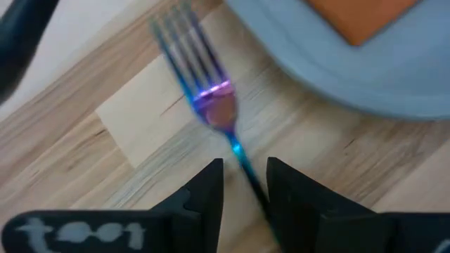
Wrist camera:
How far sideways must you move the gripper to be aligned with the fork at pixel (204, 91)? 2.2 cm left
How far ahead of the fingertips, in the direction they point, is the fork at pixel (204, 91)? 2.4 cm
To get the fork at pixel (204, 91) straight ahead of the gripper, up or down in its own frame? up
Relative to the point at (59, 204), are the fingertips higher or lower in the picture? higher
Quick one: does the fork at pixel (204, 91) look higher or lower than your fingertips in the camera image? higher
